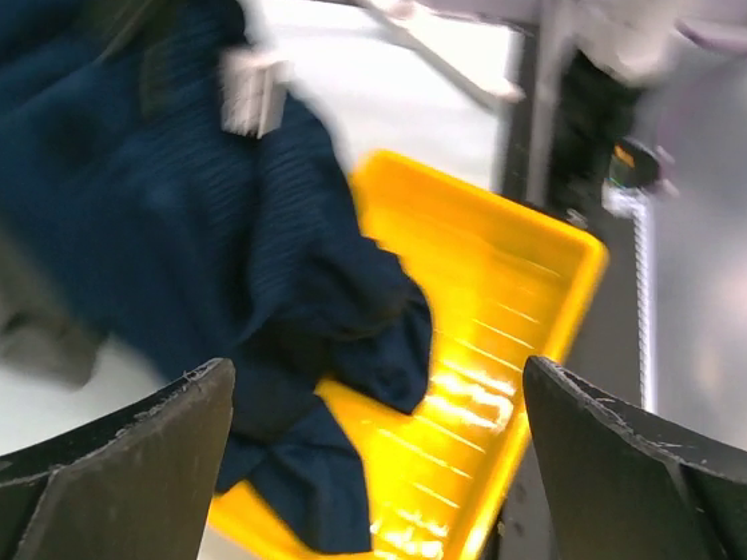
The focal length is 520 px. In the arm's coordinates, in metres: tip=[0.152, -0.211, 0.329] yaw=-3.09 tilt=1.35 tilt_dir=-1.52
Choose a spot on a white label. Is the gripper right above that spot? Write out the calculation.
White label: pixel (255, 75)
Going straight down, the gripper lands at: (382, 505)
Offset right in the image ≈ -0.050 m
Offset up in the image ≈ 0.131 m
Image right, in the arm's axes = (cos(yaw), sin(yaw)) = (cos(-3.09), sin(-3.09)) = (-0.999, -0.052)
Image up, in the arm's axes = (-sin(yaw), cos(yaw)) = (0.052, -0.999)
Move = offset right * image right + offset up * image up = -0.050 * (-0.999, -0.052) + 0.131 * (0.052, -0.999) = (0.057, -0.128) m
New position = tip + move = (0.152, -0.211) + (0.057, -0.128) = (0.209, -0.339) m
Distance to move = sqrt(0.057^2 + (-0.128)^2) = 0.140 m
Lined up (within 0.02 m)? 0.140 >= 0.02, so no
